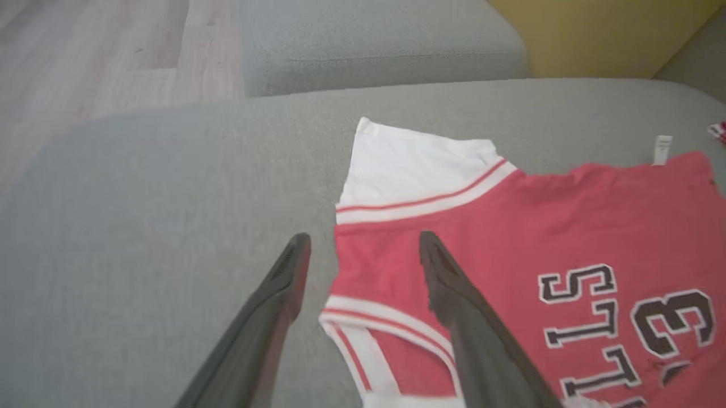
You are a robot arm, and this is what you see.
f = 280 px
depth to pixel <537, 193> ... 24.0 centimeters
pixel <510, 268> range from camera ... 21.0 centimeters
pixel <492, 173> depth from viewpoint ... 24.2 centimeters
